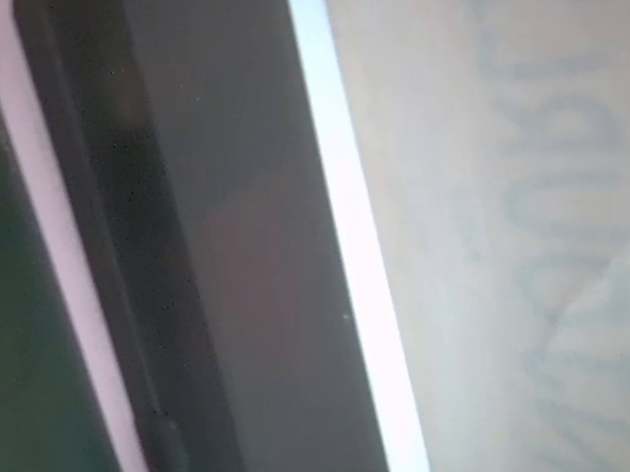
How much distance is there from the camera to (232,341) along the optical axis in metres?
0.115

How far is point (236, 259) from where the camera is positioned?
0.386 feet

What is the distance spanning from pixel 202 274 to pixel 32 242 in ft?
0.105

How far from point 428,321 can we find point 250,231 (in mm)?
103

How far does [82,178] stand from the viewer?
99mm

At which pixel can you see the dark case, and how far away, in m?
(210, 266), 0.111 m

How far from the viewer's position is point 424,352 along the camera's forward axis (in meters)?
0.217

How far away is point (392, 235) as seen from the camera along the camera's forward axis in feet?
0.690

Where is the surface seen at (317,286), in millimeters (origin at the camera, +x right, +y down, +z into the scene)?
(-1, 9, 140)

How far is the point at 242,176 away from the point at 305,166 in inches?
0.82

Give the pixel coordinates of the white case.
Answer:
(377, 346)

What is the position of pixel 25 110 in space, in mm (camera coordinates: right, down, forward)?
(-44, -19, 94)

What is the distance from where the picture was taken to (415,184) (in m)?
0.200

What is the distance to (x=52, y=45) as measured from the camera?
9.5 cm

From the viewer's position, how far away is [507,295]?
0.197 metres
